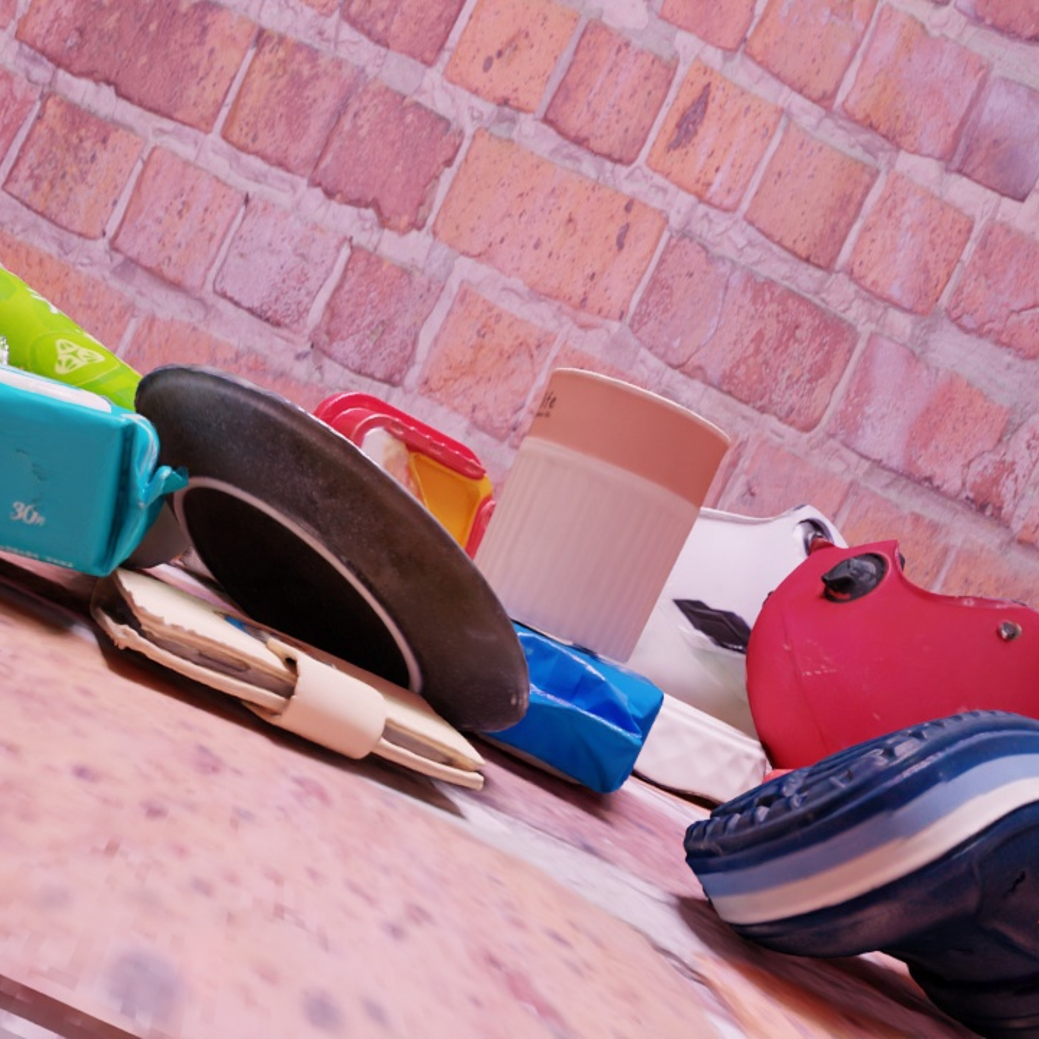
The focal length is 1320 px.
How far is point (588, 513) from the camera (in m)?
0.55
